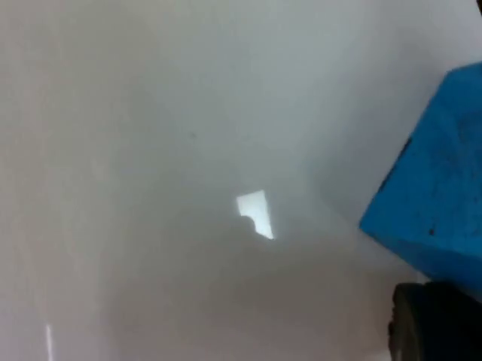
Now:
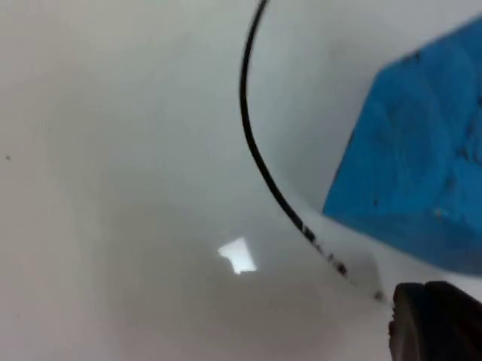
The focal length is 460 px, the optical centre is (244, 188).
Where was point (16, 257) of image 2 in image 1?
[226, 28]
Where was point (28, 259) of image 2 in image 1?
[237, 33]
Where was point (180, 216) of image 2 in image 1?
[377, 22]
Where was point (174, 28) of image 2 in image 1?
out of view
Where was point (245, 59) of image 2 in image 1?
out of view
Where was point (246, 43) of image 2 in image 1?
out of view
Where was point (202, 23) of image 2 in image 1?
out of view
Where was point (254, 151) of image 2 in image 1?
out of view
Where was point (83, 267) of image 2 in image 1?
[284, 53]
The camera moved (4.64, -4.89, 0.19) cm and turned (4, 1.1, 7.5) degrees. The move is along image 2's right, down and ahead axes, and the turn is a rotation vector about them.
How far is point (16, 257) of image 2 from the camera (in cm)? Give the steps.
Same point in image 1: (226, 28)
Lens distortion: small
Without the rotation = (226, 28) rotated by (-4, -1.1, -7.5) degrees = (199, 67)
Shift in y = 67 - 257 = -190 px
Pixels from centre = 67 - 188 = -121 px
Depth = (focal length * move down - pixels from centre * move ahead) / shift = (460 * (-4.89) - (-121) * 0.19) / (-190) = (-2249.4 - (-22.99)) / (-190) = -2226.41 / (-190) = 11.7 cm
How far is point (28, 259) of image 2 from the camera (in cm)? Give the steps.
Same point in image 1: (237, 33)
Lens distortion: small
Without the rotation = (237, 33) rotated by (-4, -1.1, -7.5) degrees = (211, 71)
Shift in y = 71 - 259 = -188 px
Pixels from centre = 71 - 188 = -117 px
Depth = (focal length * move down - pixels from centre * move ahead) / shift = (460 * (-4.89) - (-117) * 0.19) / (-188) = (-2249.4 - (-22.23)) / (-188) = -2227.17 / (-188) = 11.8 cm
